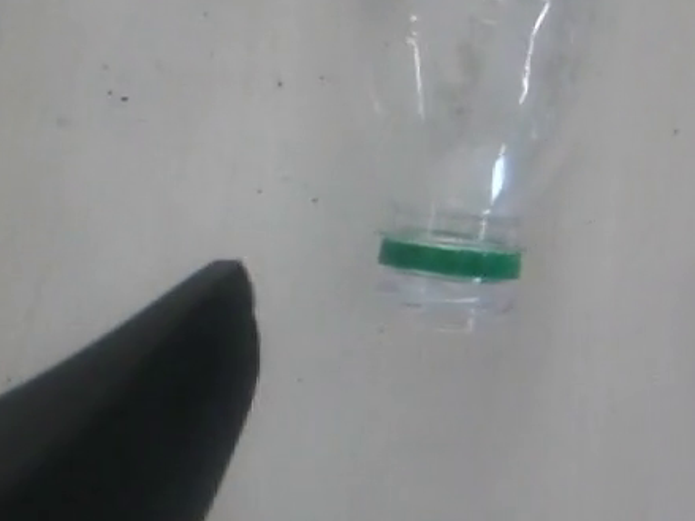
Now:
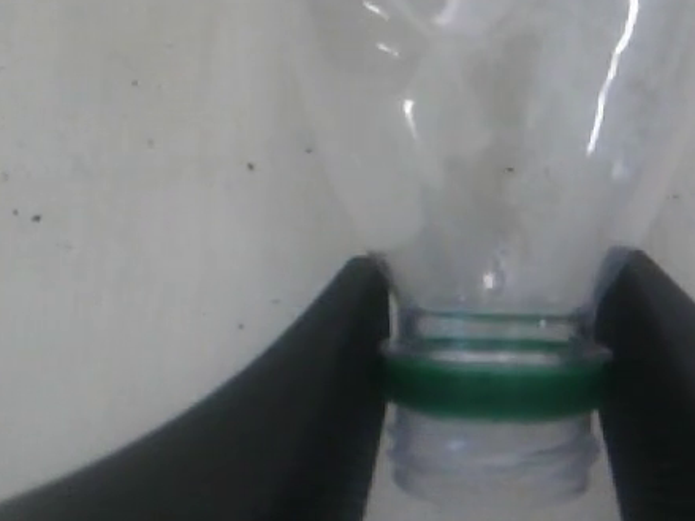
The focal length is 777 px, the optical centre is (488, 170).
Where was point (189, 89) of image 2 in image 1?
[242, 21]
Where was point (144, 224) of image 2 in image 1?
[201, 113]
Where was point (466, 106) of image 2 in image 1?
[437, 60]
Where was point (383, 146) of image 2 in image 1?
[376, 80]
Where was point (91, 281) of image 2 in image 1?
[159, 148]
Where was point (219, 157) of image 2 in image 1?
[259, 73]
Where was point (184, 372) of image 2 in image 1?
[219, 219]
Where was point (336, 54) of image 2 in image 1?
[350, 10]
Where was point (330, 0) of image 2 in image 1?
out of view
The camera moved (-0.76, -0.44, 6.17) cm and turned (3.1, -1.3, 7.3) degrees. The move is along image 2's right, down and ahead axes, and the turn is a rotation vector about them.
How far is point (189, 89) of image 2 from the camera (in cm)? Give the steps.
Same point in image 1: (242, 21)
Lens distortion: small
Without the rotation = (242, 21) rotated by (-3.1, 1.3, -7.3) degrees = (249, 96)
Parallax in x = 249 - 189 = 60 px
Pixels from centre = 249 - 488 = -239 px
Depth = (focal length * move right - pixels from centre * move ahead) / parallax = (777 * (-0.76) - (-239) * 6.17) / 60 = (-590.52 - (-1474.63)) / 60 = 884.11 / 60 = 14.7 cm
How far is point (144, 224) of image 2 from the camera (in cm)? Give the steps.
Same point in image 1: (201, 113)
Lens distortion: small
Without the rotation = (201, 113) rotated by (-3.1, 1.3, -7.3) degrees = (219, 191)
Parallax in x = 219 - 144 = 75 px
Pixels from centre = 219 - 488 = -269 px
Depth = (focal length * move right - pixels from centre * move ahead) / parallax = (777 * (-0.76) - (-269) * 6.17) / 75 = (-590.52 - (-1659.73)) / 75 = 1069.21 / 75 = 14.3 cm
